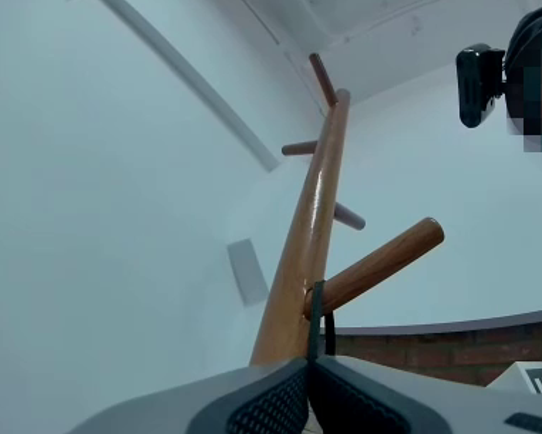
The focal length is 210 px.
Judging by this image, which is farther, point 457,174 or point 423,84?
point 423,84

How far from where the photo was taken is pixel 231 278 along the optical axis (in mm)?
740

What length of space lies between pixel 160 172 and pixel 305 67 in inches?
57.58

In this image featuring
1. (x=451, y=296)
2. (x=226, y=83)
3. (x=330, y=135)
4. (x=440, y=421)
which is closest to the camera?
(x=440, y=421)

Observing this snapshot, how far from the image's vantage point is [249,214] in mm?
899

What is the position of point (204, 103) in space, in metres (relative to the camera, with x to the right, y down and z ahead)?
(-0.295, -0.496, 0.907)

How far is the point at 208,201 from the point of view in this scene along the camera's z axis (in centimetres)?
78.0

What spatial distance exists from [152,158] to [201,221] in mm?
260

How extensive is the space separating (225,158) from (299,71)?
3.748 feet

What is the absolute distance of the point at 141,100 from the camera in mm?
700

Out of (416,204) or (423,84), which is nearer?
(416,204)

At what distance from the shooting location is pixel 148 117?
2.313 ft

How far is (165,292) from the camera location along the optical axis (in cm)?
57.3

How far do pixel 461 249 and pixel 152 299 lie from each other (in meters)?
0.81

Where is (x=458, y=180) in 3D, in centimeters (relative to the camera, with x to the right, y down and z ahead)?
(56.6, -13.9, 51.8)

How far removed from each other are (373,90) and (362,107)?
0.665 feet

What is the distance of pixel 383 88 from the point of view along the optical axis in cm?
141.9

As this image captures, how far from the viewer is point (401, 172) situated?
0.71 metres

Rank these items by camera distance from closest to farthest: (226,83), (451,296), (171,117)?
(451,296)
(171,117)
(226,83)

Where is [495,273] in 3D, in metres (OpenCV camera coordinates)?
(0.470, 0.101, 0.295)

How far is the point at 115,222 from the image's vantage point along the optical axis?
0.54 metres

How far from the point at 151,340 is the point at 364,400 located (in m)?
0.62

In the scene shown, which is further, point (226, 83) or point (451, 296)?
point (226, 83)
